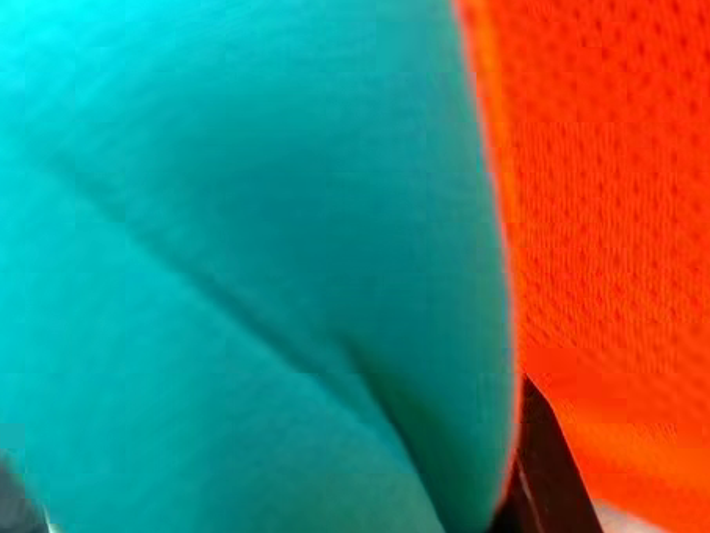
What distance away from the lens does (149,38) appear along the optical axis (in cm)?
5.4

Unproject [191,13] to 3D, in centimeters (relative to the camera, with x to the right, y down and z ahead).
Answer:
(-1.5, -2.3, 5.5)

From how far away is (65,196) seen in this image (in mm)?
57

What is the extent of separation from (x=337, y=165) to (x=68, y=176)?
2.5cm

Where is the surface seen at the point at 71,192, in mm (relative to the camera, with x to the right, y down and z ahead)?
(-27, -7, 57)

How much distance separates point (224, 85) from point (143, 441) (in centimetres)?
3.5

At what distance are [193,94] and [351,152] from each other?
15 millimetres

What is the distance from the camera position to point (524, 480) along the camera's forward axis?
6.5 centimetres

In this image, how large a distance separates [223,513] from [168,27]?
0.04 metres

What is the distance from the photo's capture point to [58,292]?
58mm

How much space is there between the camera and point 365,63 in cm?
5.6

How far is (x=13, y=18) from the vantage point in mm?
53

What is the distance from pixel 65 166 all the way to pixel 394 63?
0.105 ft

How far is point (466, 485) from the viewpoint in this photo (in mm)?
64

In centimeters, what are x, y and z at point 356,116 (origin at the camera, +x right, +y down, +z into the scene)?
(0.0, -1.3, 5.5)

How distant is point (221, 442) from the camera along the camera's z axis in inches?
2.25

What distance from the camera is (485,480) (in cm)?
6.4
